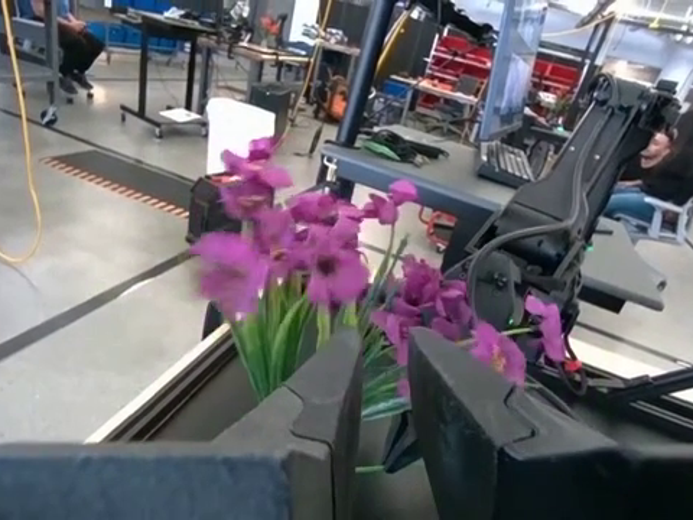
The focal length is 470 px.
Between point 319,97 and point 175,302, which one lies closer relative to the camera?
point 175,302

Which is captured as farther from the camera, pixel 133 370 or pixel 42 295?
pixel 42 295

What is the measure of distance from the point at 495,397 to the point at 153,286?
2270 millimetres

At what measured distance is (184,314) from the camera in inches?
79.65

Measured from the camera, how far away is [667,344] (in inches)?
111.40

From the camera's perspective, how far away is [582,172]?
0.425 m

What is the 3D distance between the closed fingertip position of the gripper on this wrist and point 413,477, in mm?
426

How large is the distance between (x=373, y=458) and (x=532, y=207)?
0.978 ft

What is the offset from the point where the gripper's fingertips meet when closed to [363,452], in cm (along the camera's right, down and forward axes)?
(0.8, 18.4, 38.3)

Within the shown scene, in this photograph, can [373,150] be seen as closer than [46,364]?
Yes

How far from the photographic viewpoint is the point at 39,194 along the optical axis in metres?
2.713

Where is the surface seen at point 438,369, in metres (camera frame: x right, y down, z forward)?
(0.016, 0.019, 0.081)

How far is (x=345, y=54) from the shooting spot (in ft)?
17.876

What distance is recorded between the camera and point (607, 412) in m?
0.658

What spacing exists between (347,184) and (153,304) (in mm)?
1300

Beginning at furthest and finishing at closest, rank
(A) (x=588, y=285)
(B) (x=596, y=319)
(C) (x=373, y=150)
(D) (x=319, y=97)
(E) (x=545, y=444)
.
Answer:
1. (D) (x=319, y=97)
2. (B) (x=596, y=319)
3. (C) (x=373, y=150)
4. (A) (x=588, y=285)
5. (E) (x=545, y=444)

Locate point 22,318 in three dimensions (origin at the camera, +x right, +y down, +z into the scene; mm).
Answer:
(-1247, 225, 1772)

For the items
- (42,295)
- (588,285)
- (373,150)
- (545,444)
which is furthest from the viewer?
(42,295)

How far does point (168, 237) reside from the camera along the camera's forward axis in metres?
2.582

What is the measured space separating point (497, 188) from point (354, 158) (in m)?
0.338

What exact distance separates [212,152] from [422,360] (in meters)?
3.378

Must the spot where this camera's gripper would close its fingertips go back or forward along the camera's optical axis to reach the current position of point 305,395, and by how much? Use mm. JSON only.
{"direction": "back", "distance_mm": 39}

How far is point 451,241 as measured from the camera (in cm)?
103.5

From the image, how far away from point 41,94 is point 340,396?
5143mm

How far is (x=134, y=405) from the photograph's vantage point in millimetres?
463

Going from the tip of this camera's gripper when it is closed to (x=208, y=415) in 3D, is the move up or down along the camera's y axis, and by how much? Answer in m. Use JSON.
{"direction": "down", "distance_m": 0.145}

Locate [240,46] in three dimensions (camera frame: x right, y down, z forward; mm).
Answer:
(-1044, -2094, 4591)
